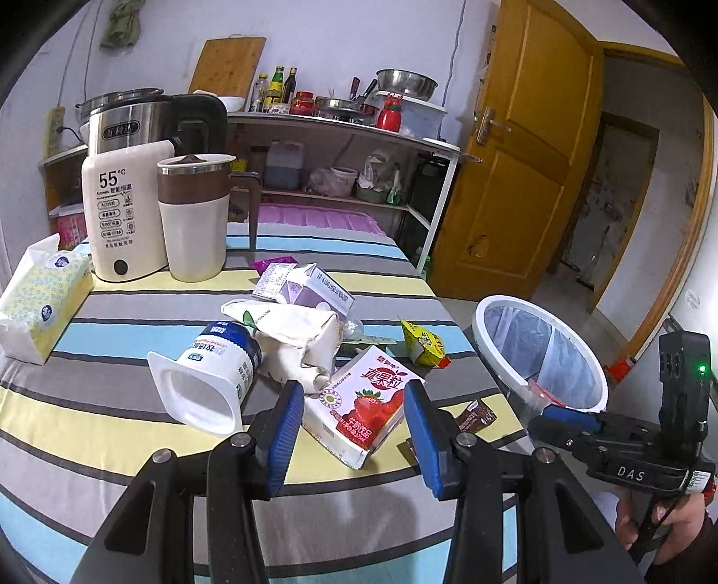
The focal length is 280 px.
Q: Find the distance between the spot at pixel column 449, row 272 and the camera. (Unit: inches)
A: 51.4
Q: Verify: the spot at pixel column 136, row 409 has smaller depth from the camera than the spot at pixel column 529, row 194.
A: yes
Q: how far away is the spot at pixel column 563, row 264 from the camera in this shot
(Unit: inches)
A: 95.8
